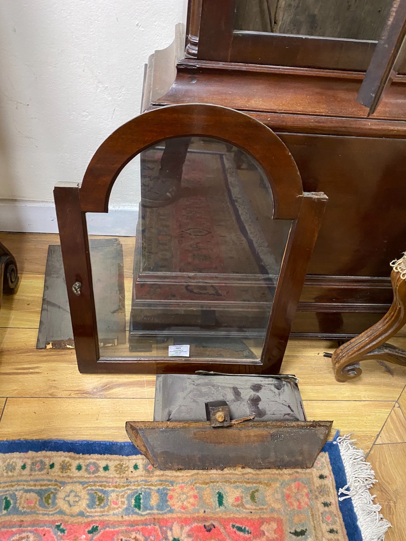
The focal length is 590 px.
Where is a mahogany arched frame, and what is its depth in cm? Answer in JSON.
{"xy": [99, 201], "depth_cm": 107.2}
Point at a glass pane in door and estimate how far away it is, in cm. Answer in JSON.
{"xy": [196, 257], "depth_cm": 123.4}
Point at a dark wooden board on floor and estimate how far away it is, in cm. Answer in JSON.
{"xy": [229, 443], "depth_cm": 119.1}
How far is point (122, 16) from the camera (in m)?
1.35
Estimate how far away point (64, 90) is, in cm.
146.2
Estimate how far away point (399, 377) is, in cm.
144.4
